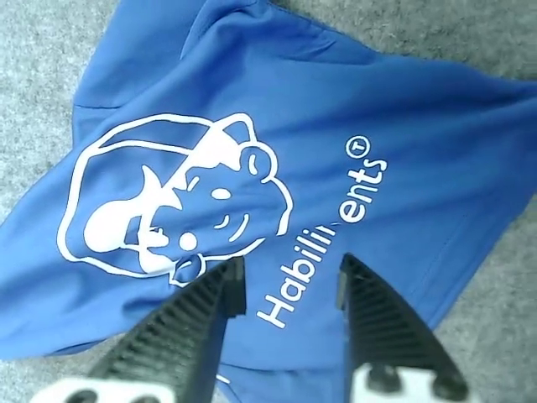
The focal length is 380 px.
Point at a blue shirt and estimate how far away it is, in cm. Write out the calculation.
Pixel: (278, 135)
Opposite edges: (56, 165), (490, 247)
Size in the image = √((490 − 56)² + (247 − 165)²) = 442 px
Real size ≈ 24.8 cm
Depth = focal length × real size / size in the image = 380 × 24.8 / 442 = 21.3 cm
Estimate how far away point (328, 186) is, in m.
0.214
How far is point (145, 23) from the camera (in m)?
0.203
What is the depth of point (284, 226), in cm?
20.9
